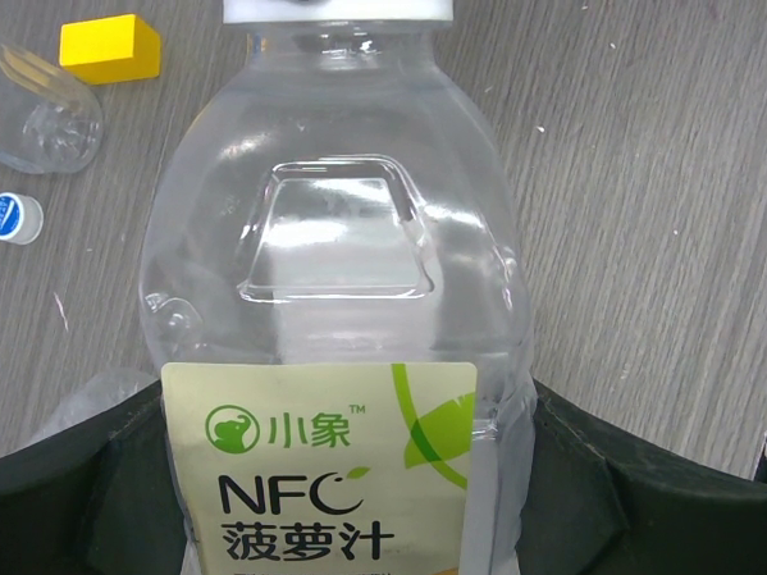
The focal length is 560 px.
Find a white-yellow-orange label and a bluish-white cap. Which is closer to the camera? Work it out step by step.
White-yellow-orange label: at (320, 448), depth ≈ 9.2 cm
Bluish-white cap: at (14, 211), depth ≈ 33.1 cm
Depths: 9.2 < 33.1
Closer: white-yellow-orange label
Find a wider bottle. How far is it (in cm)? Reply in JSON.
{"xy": [334, 297], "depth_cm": 8.6}
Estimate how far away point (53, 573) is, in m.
0.070
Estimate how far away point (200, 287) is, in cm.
8.9
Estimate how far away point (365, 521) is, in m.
0.098
